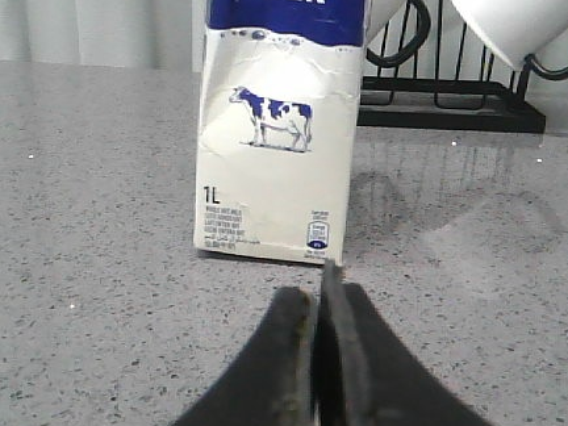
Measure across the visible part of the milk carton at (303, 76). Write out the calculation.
True size ~ 7.0 cm
Edge pixels: (204, 69), (360, 80)
Size in pixels = sqrt((360 - 204)**2 + (80 - 69)**2) = 156 px
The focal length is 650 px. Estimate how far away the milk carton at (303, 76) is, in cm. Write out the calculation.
Depth = focal length * true size / size in pixels = 650 * 7.0 / 156 = 29.2 cm
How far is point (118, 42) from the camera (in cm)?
69.8
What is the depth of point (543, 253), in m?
0.354
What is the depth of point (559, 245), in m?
0.366
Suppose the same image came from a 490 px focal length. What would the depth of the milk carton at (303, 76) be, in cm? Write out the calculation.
Depth = focal length * true size / size in pixels = 490 * 7.0 / 156 = 22.0 cm
